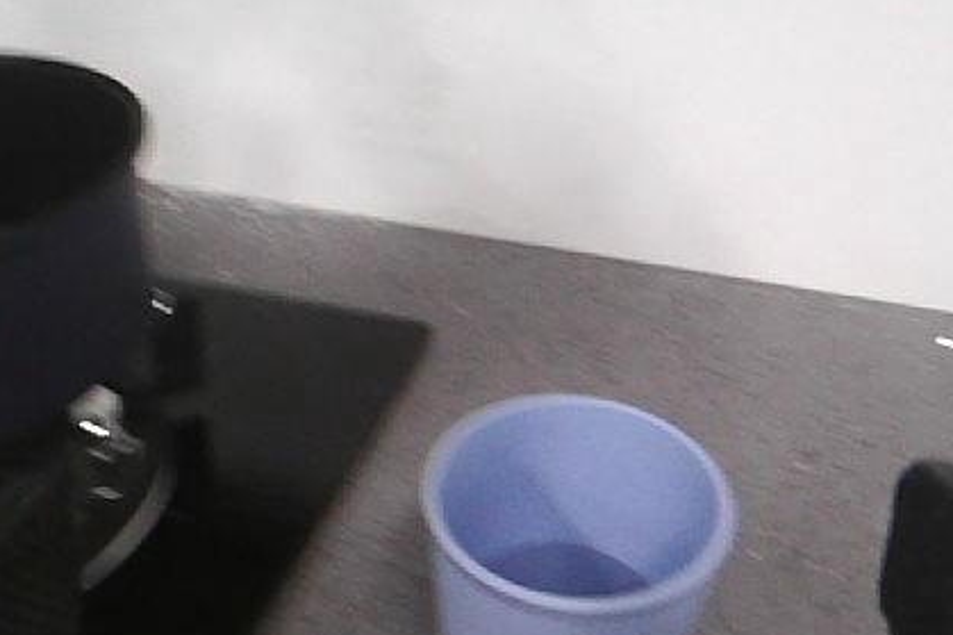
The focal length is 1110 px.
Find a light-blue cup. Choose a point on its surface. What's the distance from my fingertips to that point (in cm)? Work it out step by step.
Where the fingertips would meet: pixel (502, 547), depth ≈ 11.7 cm
Light-blue cup: pixel (581, 517), depth ≈ 34.5 cm
Ahead = object depth - fingertip depth = 34.5 - 11.7 = 22.8 cm
Right of the fingertips ≈ 2.6 cm
Down from the fingertips ≈ 5.3 cm
Distance = √(ahead² + right² + down²) = √(22.8² + 2.6² + 5.3²) = 23.6 cm
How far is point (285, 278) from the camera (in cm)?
57.5
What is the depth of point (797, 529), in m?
0.442
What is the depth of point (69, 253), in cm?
33.4
